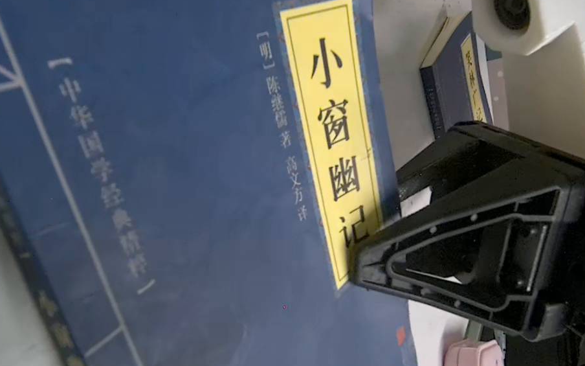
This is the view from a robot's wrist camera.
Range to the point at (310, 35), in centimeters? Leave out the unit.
14.6

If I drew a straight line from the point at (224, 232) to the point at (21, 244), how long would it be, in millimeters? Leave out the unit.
49

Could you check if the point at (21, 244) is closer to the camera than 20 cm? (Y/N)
Y

